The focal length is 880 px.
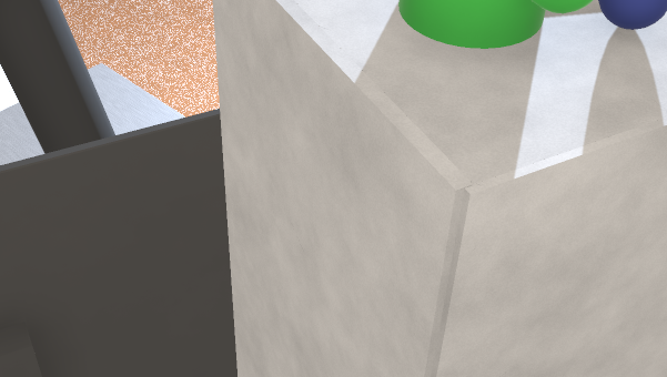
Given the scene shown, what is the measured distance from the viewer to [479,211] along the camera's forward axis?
31.5cm

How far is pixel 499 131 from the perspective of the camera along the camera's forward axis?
0.334 meters

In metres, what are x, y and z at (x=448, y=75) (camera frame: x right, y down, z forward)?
(0.047, -0.046, 0.361)

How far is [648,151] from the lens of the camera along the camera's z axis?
1.134 ft

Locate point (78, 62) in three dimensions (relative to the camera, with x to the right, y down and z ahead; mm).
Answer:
(-235, -116, 804)

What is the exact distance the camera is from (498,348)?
387 mm

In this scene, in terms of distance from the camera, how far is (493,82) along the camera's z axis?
1.176 feet

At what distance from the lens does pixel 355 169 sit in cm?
37.8

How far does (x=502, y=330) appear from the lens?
378 mm

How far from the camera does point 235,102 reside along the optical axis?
0.500 meters

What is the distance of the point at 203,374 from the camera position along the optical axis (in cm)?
79.7

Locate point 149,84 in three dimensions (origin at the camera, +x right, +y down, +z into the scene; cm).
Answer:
(-59.1, -33.3, 280.9)
